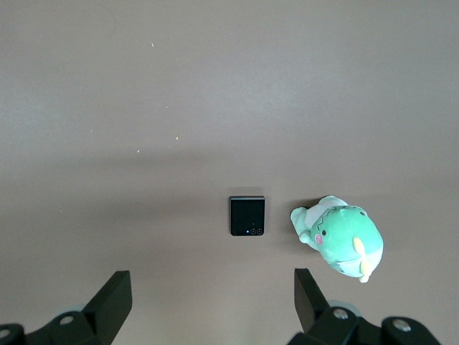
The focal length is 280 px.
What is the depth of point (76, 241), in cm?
58.6
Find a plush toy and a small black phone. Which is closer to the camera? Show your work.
Plush toy: pixel (343, 236), depth ~ 41.4 cm
Small black phone: pixel (247, 215), depth ~ 57.4 cm
Depths: 41.4 < 57.4
Answer: plush toy
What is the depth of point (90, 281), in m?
0.60
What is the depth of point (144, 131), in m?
0.55
